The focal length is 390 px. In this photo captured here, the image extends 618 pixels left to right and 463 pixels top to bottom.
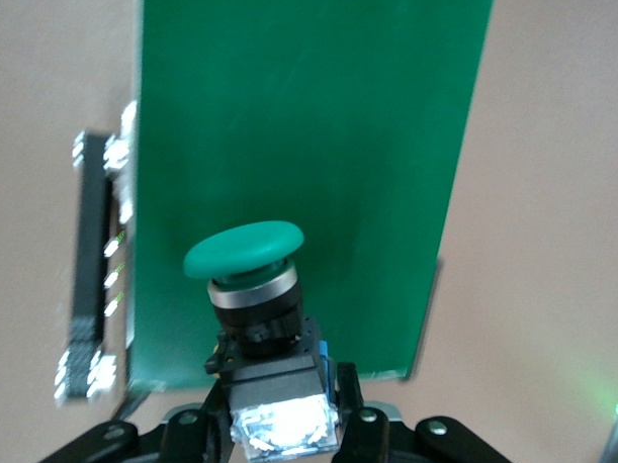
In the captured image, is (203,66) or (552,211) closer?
(203,66)

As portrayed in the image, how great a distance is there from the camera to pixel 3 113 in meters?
0.200

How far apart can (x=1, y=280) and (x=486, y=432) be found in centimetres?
39.5

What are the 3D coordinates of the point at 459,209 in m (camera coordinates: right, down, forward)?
(0.111, -0.016, 0.287)

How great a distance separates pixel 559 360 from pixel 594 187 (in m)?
0.162

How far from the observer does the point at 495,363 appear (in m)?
0.336

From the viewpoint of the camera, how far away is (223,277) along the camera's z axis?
0.121 metres

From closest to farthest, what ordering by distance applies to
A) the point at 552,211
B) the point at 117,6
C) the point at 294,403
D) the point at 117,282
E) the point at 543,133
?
the point at 294,403, the point at 117,282, the point at 117,6, the point at 543,133, the point at 552,211

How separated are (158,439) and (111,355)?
8.5 cm

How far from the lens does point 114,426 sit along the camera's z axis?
0.356 feet

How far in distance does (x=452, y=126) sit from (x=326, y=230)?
0.255 feet

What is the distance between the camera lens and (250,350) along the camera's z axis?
124 millimetres

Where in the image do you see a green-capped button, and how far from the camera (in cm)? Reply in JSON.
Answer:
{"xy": [253, 293], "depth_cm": 11.6}

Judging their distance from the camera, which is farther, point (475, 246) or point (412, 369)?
point (475, 246)

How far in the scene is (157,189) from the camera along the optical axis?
162 millimetres

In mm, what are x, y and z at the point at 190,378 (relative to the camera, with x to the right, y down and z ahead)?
(-57, 71, 189)

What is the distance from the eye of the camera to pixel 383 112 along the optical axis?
17.6cm

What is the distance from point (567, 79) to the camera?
28.3 centimetres
